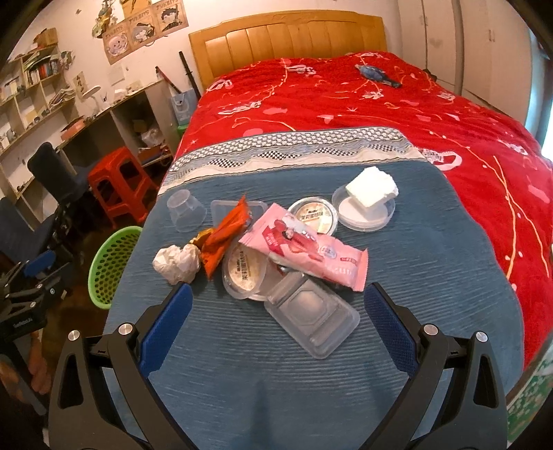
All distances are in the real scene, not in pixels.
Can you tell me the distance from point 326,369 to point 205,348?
5.08 inches

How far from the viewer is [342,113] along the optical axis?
22.79 inches

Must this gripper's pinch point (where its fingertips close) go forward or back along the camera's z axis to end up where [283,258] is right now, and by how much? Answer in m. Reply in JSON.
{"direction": "forward", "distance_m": 0.063}

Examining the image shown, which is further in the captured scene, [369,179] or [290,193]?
[290,193]

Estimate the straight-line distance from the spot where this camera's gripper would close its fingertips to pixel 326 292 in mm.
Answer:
72

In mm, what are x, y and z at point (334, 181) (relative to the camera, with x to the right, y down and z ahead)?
(98, -73, 359)

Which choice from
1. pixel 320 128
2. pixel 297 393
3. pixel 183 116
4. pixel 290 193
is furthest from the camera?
pixel 183 116

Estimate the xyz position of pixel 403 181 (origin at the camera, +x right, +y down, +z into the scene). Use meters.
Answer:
(0.228, -0.076, 0.333)

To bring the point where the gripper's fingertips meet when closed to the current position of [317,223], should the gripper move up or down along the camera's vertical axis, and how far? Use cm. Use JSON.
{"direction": "up", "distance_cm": 3.7}

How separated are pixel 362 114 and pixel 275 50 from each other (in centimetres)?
134.6

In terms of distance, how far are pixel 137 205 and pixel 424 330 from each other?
4.943ft

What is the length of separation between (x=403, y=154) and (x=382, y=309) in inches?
16.90

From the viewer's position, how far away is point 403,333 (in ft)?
0.21

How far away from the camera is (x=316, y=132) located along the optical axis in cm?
50.8

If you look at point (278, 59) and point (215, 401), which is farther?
point (278, 59)

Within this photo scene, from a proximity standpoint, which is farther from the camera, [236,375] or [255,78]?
[255,78]

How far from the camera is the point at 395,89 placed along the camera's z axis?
0.83 meters

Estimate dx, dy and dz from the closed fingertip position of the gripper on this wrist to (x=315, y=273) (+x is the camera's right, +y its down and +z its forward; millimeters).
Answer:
(33, 10, 62)

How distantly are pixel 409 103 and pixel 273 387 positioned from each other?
3.215ft

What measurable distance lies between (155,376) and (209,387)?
0.07 metres

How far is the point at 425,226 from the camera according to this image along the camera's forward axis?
257 millimetres

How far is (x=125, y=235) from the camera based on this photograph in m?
0.55

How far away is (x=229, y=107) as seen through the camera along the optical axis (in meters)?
0.83

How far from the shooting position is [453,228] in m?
0.24

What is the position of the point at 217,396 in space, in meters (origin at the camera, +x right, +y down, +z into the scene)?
(-0.062, 0.175, 0.155)

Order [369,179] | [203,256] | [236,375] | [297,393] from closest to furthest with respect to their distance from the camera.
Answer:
1. [297,393]
2. [236,375]
3. [203,256]
4. [369,179]

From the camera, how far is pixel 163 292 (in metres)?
0.25
